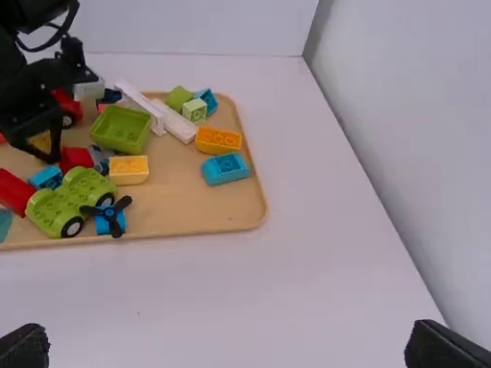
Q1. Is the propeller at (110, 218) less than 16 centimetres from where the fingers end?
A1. No.

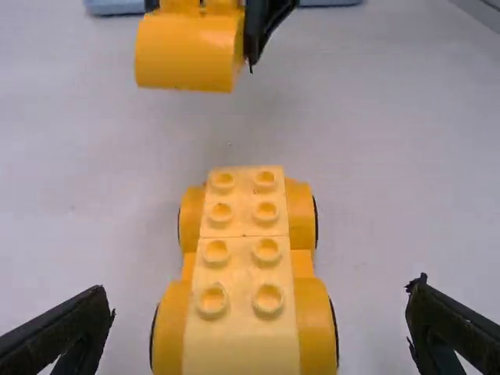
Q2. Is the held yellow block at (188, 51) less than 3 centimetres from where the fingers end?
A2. No.

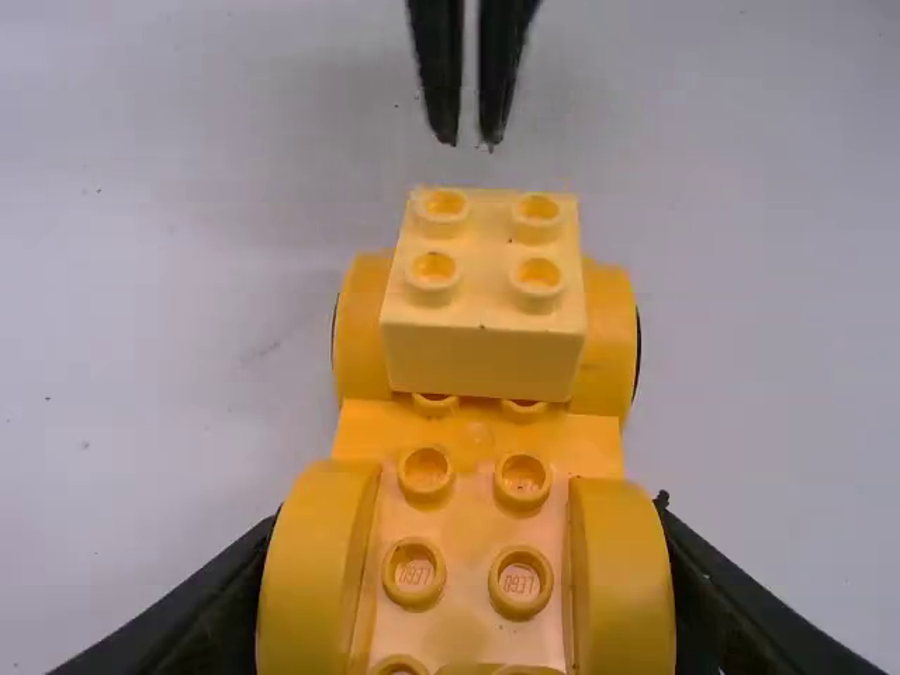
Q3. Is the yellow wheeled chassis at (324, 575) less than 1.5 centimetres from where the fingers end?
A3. No.

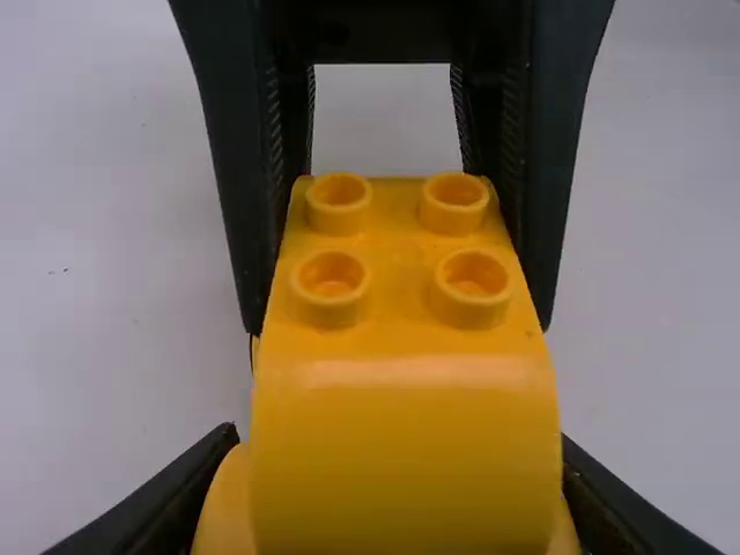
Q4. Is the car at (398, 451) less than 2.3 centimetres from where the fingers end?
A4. No.

